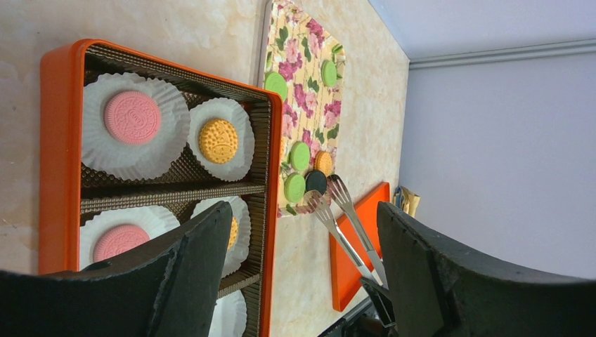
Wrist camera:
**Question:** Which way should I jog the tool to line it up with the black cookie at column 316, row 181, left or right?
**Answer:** right

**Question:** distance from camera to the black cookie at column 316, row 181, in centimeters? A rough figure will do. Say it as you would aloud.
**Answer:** fifty centimetres

